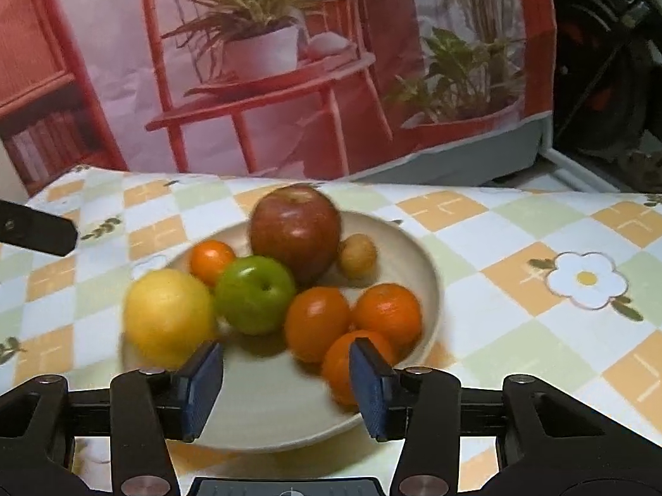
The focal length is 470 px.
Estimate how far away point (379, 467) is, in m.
0.20
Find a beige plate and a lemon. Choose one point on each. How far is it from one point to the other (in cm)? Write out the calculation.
Beige plate: at (274, 403), depth ≈ 24.0 cm
Lemon: at (168, 309), depth ≈ 25.3 cm
Difference in the image plane ≈ 7.6 cm
Depth difference = 25.3 − 24.0 = 1.3 cm
Distance = √(difference in the image plane² + depth difference²) = √(7.6² + 1.3²) = 7.7 cm
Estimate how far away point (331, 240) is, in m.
0.29
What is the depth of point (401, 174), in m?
1.04
